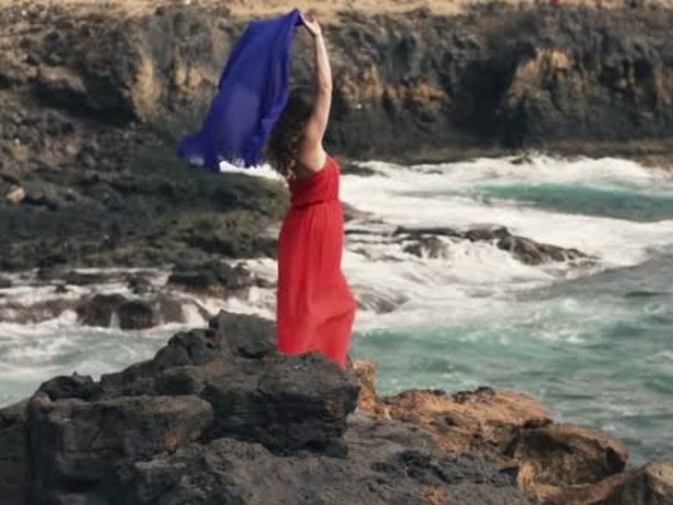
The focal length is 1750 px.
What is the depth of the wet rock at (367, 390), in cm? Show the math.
Endpoints: (361, 359), (372, 414)
Physical size ≈ 28.0 cm
Size in pixels = √((372 - 361)² + (414 - 359)²) = 56 px
Distance from the camera = focal length × physical size / size in pixels = 1750 × 28.0 / 56 = 875.0 cm
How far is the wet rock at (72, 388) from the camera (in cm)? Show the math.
Endpoints: (37, 389), (102, 389)
Physical size ≈ 26.2 cm
Size in pixels = 102 - 37 = 65 px
Distance from the camera = focal length × physical size / size in pixels = 1750 × 26.2 / 65 = 705.4 cm
